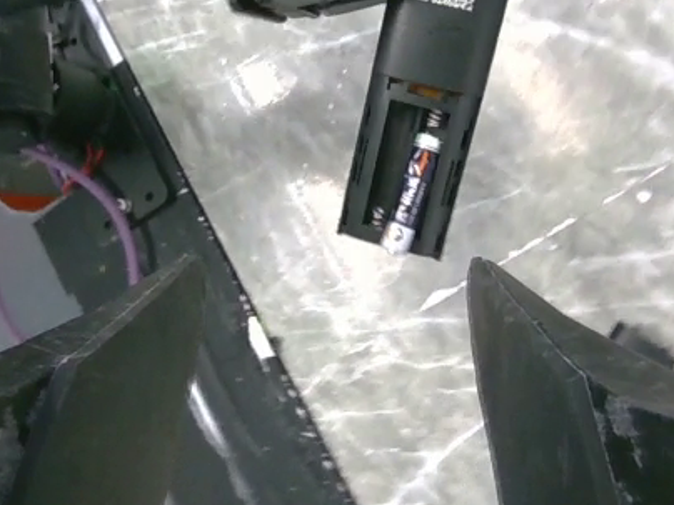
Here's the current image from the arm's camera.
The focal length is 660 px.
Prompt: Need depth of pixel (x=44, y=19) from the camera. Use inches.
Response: 15.5in

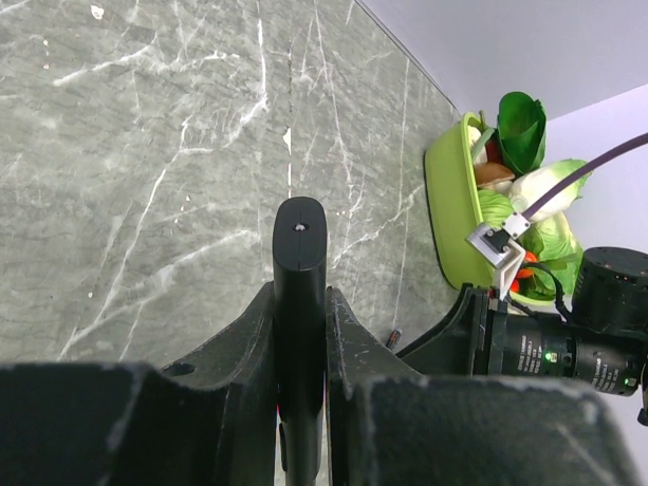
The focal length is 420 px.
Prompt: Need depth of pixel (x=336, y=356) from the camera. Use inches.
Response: 3.4in

